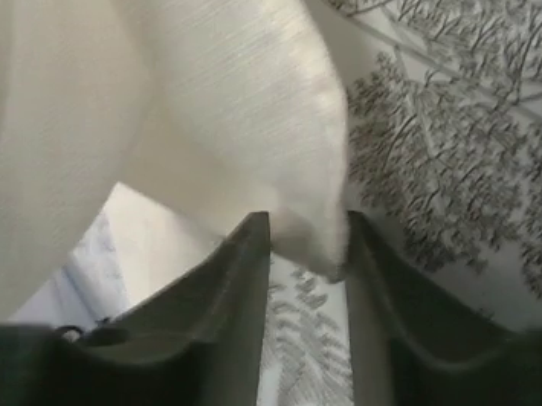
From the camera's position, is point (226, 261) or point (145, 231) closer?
point (226, 261)

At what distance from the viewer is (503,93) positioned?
0.102 metres

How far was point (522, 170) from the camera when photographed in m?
0.104

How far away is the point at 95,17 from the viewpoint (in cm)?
13.8

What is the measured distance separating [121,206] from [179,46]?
15.9 cm

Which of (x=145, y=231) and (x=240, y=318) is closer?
(x=240, y=318)

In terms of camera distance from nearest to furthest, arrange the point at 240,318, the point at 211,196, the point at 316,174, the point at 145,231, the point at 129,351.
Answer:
the point at 129,351 < the point at 240,318 < the point at 316,174 < the point at 211,196 < the point at 145,231

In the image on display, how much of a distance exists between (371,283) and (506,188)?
33mm

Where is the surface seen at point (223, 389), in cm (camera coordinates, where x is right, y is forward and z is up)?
(-0.6, 8.0, -2.4)

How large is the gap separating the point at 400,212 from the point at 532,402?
0.343 feet

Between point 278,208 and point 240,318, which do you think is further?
point 278,208

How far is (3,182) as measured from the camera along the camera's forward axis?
0.123 m

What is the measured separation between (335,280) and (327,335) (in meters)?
0.035

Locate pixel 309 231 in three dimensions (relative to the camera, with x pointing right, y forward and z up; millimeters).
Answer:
(10, 150, -7)

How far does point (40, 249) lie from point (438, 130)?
0.089 metres

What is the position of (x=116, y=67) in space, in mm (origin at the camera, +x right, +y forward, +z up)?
(-37, 143, 32)

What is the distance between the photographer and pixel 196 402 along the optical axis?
2.48 inches

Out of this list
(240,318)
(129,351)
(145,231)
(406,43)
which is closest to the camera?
(129,351)

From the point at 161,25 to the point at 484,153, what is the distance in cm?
7.9

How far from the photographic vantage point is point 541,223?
0.104 m

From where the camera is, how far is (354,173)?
14.7 centimetres

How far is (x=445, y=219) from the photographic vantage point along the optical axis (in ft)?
0.411

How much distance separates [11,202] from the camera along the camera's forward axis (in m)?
0.125
